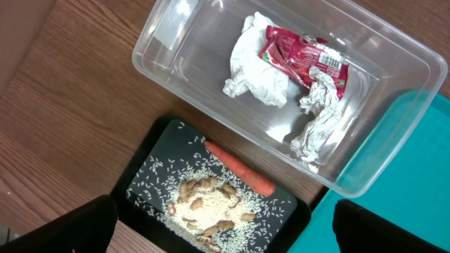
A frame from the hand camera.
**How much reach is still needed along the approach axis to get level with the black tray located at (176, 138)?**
Looks like 0.256 m.

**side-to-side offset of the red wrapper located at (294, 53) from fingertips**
0.093 m right, approximately.

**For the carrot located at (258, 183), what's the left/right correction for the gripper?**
About 0.049 m right.

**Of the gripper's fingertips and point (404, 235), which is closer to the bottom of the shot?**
Point (404, 235) is closer to the bottom edge than the gripper's fingertips.

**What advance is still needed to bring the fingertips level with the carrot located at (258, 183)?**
Still 0.202 m.

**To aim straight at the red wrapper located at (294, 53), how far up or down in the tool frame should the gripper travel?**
Nudge it 0.026 m up.

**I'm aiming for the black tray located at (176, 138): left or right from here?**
Left, I think.

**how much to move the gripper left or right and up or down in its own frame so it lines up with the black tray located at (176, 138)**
The gripper should go 0.081 m left and 0.107 m down.

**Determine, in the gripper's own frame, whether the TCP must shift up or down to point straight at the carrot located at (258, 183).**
To aim directly at the carrot located at (258, 183), the end effector must shift, in its own frame, down.

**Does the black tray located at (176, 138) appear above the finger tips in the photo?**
Yes.

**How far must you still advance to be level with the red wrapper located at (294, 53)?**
About 0.251 m.

